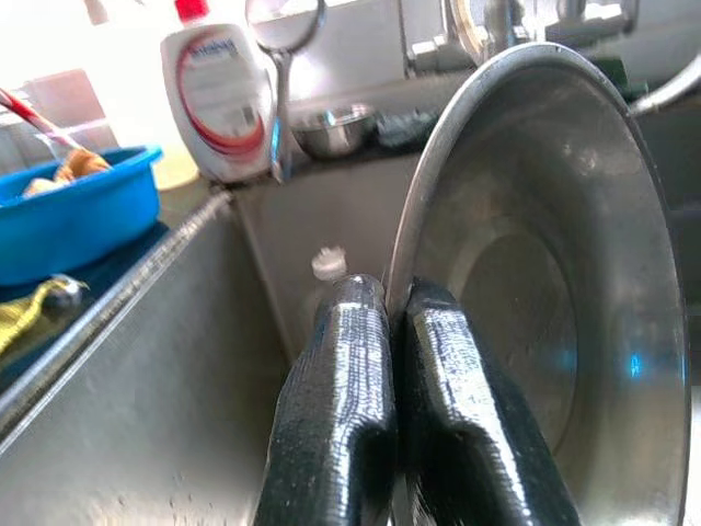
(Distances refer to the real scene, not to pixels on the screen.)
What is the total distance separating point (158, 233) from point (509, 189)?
0.897 feet

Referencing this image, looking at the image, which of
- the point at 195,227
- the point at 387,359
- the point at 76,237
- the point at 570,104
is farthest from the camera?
the point at 195,227

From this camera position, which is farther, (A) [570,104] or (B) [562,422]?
(B) [562,422]

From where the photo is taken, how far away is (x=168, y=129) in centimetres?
42.7

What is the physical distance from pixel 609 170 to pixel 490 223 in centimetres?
6.8

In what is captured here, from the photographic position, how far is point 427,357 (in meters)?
0.067

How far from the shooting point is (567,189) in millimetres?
176

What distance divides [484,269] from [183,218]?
0.283 meters

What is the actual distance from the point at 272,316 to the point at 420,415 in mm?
414

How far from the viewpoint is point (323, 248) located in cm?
45.3

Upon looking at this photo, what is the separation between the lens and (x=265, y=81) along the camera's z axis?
0.401 metres

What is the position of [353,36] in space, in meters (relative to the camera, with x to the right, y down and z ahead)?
(-0.001, -0.220, 0.421)

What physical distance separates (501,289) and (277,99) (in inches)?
12.94

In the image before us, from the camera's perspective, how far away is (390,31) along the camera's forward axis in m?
0.413

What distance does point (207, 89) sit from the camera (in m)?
0.387

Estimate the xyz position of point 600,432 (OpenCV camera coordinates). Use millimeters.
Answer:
(106, 72, 186)

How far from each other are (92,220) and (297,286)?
8.79 inches

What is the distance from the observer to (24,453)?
175 millimetres

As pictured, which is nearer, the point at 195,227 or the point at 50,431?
the point at 50,431

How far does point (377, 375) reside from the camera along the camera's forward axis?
2.49 inches

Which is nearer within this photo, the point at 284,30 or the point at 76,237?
the point at 76,237

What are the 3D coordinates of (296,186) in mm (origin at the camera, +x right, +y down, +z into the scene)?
(-56, -74, 423)

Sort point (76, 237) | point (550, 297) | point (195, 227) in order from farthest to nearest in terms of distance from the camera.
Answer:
point (195, 227), point (76, 237), point (550, 297)
